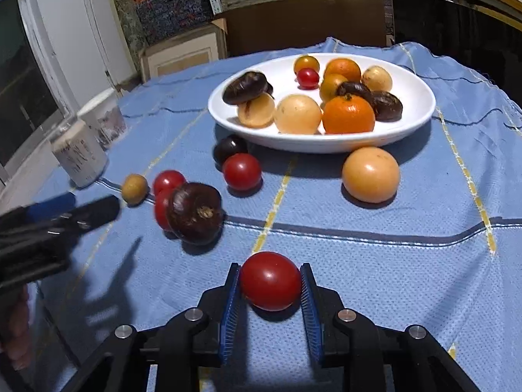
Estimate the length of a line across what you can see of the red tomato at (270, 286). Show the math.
Real size ≈ 3.0 cm
Edges: (268, 251), (272, 312)
Size in pixels = √((272 − 268)² + (312 − 251)²) = 61 px
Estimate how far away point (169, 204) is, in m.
0.14
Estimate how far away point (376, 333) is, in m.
0.07
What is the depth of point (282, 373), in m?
0.10
